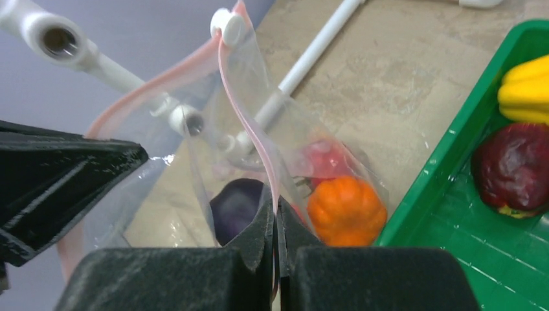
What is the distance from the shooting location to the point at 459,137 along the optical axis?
28.0 cm

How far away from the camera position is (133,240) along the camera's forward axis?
1.770ft

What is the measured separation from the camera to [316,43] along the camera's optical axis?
1.522 feet

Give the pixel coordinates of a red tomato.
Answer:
(324, 159)

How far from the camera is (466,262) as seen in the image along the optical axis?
0.277 m

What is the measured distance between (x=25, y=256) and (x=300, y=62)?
16.40 inches

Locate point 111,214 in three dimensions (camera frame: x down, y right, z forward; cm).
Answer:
(11.1, -33.8, 56.1)

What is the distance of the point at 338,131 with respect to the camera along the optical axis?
40.9 cm

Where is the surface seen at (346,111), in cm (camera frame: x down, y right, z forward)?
(-7.1, 9.9, 41.7)

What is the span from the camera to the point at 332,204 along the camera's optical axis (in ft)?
0.876

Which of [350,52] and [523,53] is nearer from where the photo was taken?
[523,53]

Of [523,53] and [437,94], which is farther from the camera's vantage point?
[437,94]

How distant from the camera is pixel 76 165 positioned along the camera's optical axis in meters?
0.156

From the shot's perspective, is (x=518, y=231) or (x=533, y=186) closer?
(x=533, y=186)

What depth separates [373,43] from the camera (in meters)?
0.441

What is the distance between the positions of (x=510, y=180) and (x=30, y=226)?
0.333 metres

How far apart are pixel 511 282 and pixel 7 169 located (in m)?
0.381

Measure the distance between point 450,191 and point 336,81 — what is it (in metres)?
0.234
